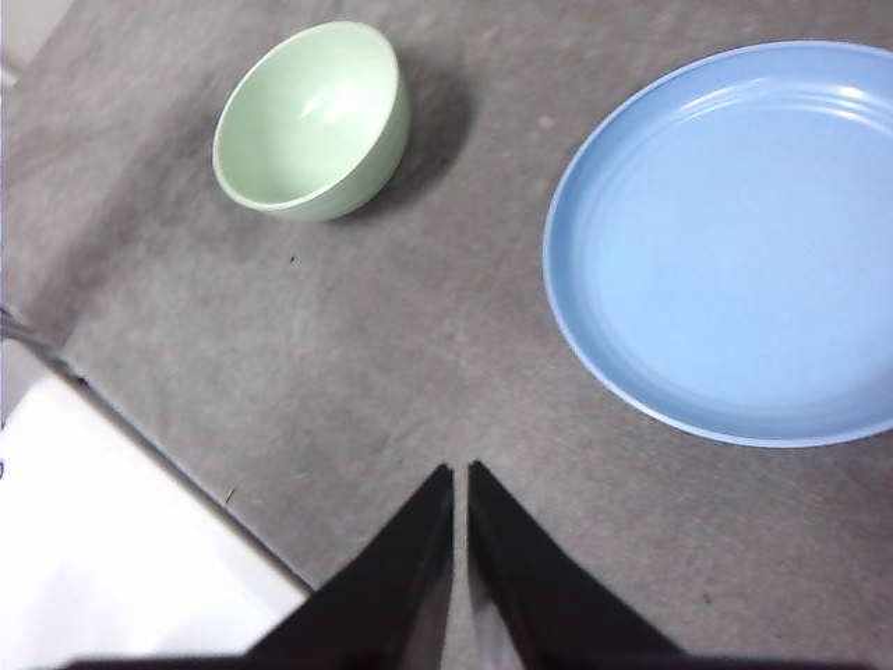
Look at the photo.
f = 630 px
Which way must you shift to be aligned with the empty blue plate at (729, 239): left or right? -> Right, that's it.
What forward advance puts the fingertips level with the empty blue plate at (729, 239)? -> Approx. 0.204 metres.
